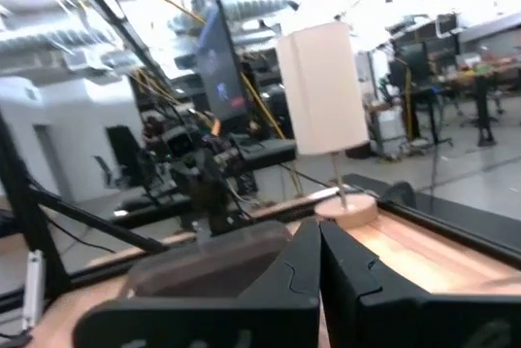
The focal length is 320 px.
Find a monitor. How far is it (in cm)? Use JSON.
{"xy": [215, 54], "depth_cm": 119.0}
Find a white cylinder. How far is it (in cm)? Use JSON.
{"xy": [314, 50], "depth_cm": 58.9}
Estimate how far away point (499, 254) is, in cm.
44.4
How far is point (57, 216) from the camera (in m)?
0.715
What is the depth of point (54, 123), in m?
4.377
